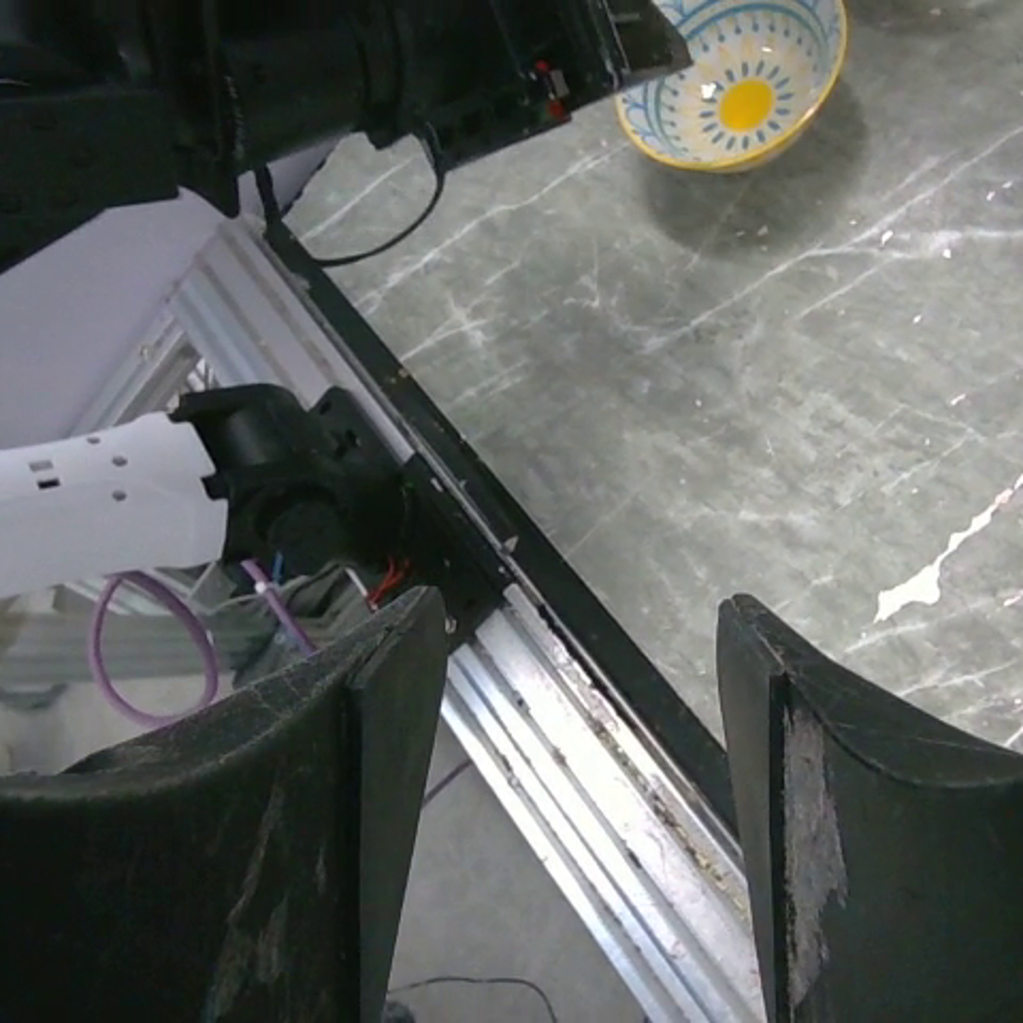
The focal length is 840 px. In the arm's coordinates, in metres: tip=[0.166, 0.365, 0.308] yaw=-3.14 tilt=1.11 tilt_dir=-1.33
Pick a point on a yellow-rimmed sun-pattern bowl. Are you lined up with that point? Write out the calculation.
Yellow-rimmed sun-pattern bowl: at (727, 116)
Spot straight below the gripper: (864, 637)
Error right in the picture ≈ -0.059 m
Error up in the picture ≈ 0.294 m
Picture right, in the arm's axes = (cos(yaw), sin(yaw)) = (cos(-3.14), sin(-3.14)) = (-1.000, -0.002)
Picture up, in the arm's axes = (-sin(yaw), cos(yaw)) = (0.002, -1.000)
Move = error right × picture right + error up × picture up = -0.059 × (-1.000, -0.002) + 0.294 × (0.002, -1.000) = (0.060, -0.294) m
New position = tip + move = (0.166, 0.365) + (0.060, -0.294) = (0.226, 0.071) m
Distance to move = √(0.060² + (-0.294)²) = 0.300 m
Lined up (within 0.02 m)? 0.300 ≥ 0.02, so no
